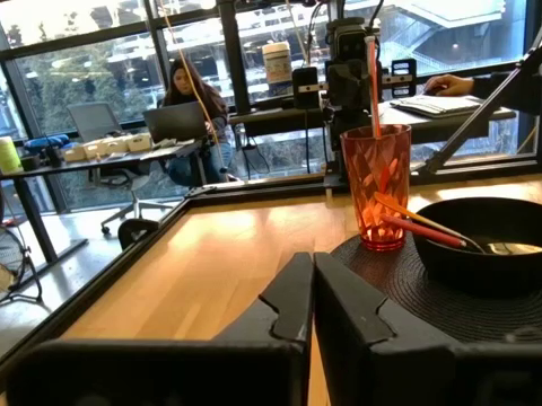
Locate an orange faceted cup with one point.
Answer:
(374, 186)

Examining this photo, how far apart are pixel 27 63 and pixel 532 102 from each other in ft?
12.645

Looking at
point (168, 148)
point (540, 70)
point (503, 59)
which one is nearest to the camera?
point (540, 70)

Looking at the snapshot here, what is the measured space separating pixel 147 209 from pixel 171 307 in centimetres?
287.2

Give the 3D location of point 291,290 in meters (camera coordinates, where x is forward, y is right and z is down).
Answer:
(0.078, 0.004, 0.019)

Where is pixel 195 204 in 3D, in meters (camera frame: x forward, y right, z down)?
(0.819, -0.167, 0.004)

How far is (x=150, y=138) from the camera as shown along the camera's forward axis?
2.217 meters

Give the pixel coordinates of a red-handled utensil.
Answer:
[372,79]

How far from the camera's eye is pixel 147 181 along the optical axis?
3134 mm

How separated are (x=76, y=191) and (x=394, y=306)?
12.747 ft

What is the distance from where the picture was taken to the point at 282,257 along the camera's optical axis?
0.527 meters

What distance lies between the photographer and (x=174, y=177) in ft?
8.097

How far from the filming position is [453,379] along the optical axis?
35 mm

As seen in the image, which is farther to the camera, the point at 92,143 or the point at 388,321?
the point at 92,143

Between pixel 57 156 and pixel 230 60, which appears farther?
pixel 57 156

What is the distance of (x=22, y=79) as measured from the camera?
3.310m

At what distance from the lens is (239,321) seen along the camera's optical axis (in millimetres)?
65

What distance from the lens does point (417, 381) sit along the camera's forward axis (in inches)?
1.67

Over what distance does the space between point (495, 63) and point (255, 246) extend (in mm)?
3279
